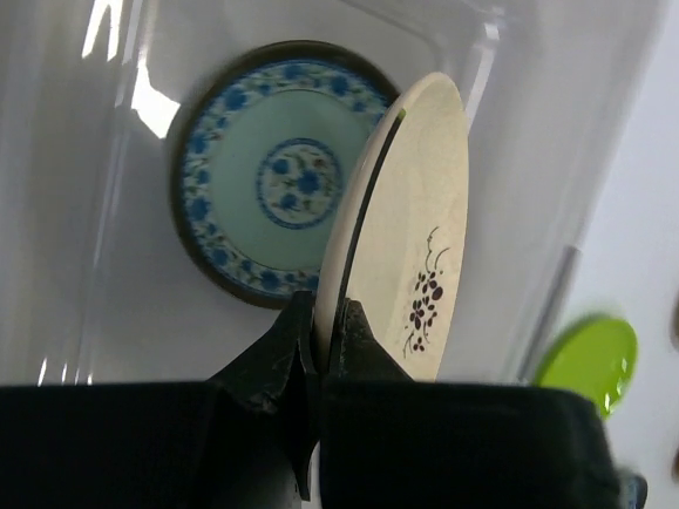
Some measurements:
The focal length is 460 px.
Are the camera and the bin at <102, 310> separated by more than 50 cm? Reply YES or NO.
NO
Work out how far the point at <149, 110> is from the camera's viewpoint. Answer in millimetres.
231 mm
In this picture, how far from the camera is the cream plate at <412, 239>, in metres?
0.193 m
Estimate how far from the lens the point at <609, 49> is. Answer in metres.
0.358 m
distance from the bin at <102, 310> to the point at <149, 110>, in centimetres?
10.9 cm
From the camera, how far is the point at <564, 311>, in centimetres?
43.8 cm
